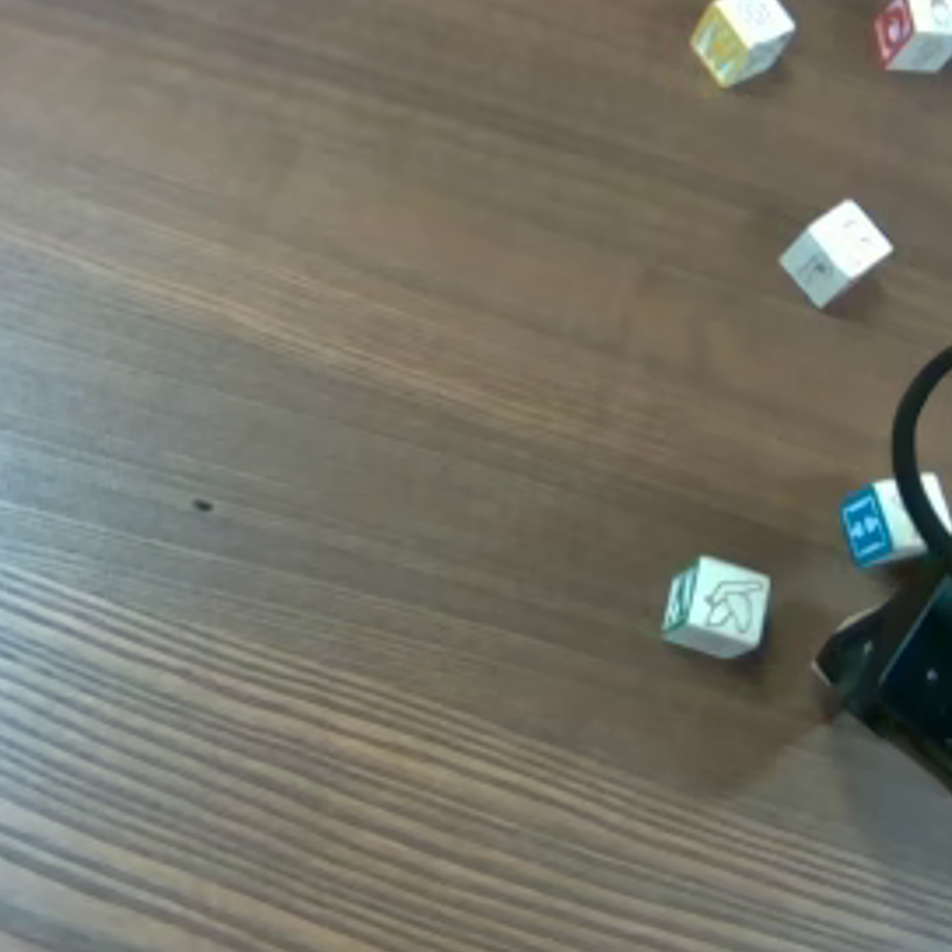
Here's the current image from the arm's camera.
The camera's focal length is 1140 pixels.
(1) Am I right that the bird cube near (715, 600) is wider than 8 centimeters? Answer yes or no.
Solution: No.
